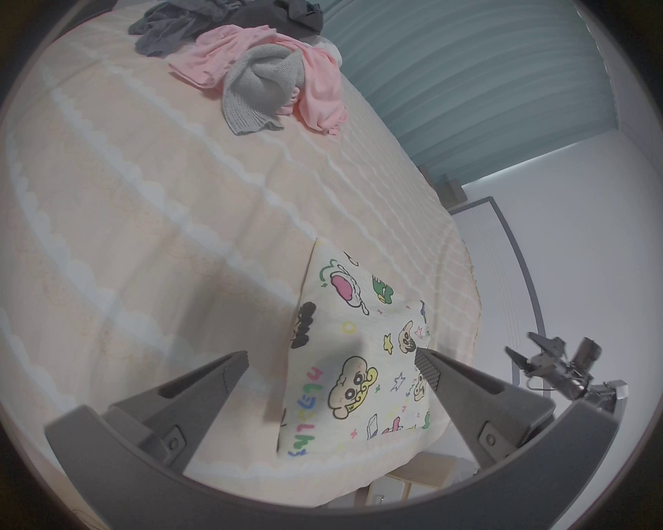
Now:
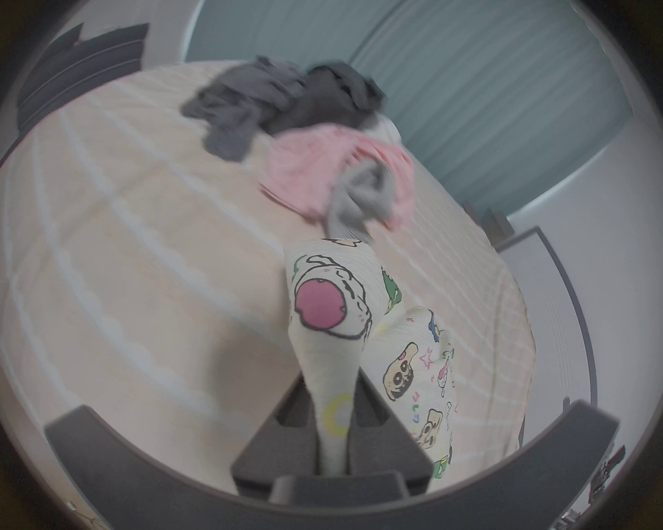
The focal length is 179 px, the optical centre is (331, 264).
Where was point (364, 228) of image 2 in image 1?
[276, 116]
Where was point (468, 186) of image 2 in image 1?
[425, 148]
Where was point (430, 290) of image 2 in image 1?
[353, 196]
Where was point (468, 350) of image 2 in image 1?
[402, 276]
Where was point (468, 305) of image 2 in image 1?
[405, 236]
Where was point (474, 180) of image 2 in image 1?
[433, 143]
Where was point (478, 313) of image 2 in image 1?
[417, 249]
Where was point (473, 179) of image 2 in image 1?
[431, 142]
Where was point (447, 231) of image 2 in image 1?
[390, 169]
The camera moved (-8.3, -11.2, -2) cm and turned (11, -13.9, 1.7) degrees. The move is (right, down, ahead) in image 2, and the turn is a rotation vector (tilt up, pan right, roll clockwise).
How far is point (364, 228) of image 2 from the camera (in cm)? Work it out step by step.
Same point in image 1: (276, 116)
Lens distortion: too large to triangulate
Depth: about 27.8 cm
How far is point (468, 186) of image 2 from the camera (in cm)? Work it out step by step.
Same point in image 1: (425, 148)
Lens distortion: too large to triangulate
Depth: about 116.9 cm
